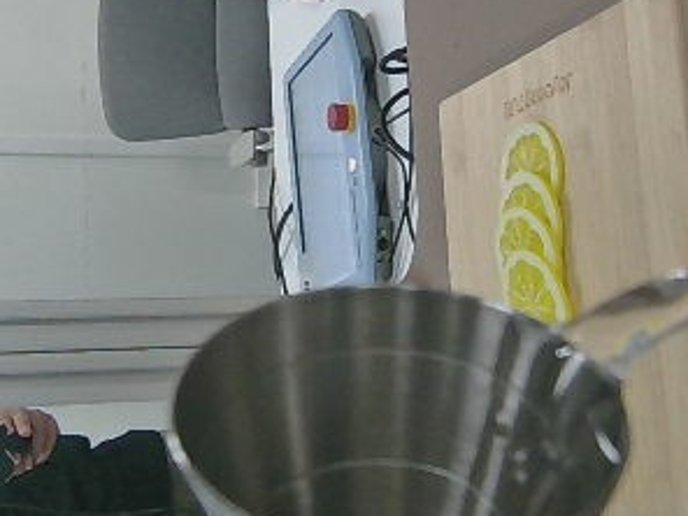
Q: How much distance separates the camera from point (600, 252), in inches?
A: Somewhere near 20.4in.
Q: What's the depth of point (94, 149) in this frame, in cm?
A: Roughly 262.4cm.
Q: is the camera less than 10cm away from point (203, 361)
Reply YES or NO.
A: NO.
